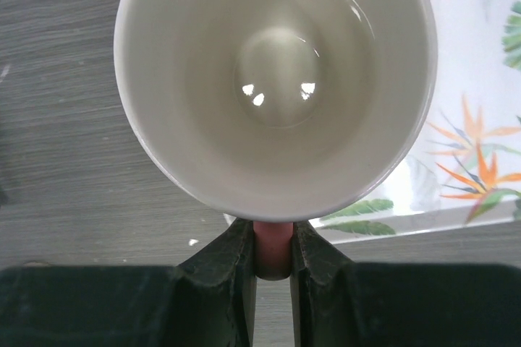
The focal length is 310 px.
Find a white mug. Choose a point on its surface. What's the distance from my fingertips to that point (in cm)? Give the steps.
Where the fingertips would meet: at (273, 215), depth ~ 14.9 cm
White mug: at (216, 57), depth ~ 11.2 cm
Forward = object depth - fingertip depth = 11.2 - 14.9 = -3.7 cm
Right of the fingertips ~ -2.0 cm
Down from the fingertips ~ -6.1 cm
Total distance = sqrt(forward**2 + right**2 + down**2) = sqrt((-3.7)**2 + (-2.0)**2 + (-6.1)**2) = 7.4 cm
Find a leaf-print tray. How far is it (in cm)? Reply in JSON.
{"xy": [493, 169], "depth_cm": 25.8}
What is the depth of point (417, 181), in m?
0.268
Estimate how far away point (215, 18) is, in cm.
10.3
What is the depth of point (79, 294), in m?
0.032
